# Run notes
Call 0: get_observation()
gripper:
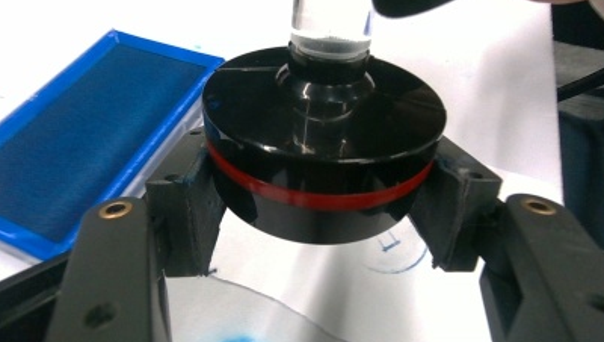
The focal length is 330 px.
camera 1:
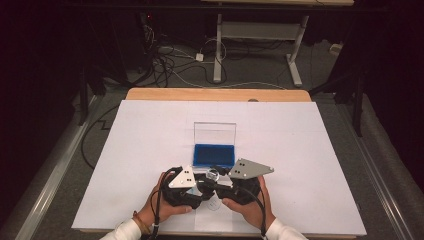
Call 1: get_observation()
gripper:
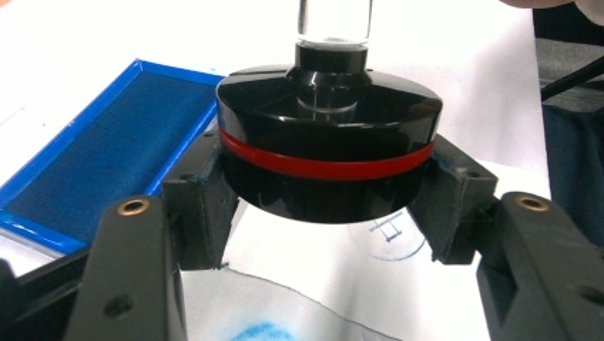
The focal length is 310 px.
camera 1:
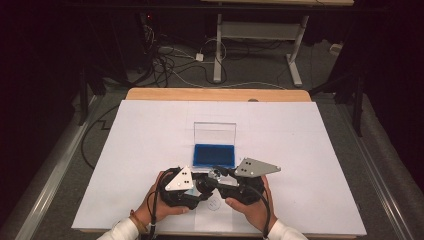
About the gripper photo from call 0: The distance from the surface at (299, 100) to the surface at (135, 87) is 14.6 centimetres.
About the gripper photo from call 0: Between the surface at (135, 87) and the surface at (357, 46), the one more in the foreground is the surface at (357, 46).
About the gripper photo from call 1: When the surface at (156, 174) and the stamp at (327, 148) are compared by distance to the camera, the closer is the stamp at (327, 148).
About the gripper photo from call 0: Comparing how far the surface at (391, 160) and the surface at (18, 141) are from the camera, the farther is the surface at (18, 141).
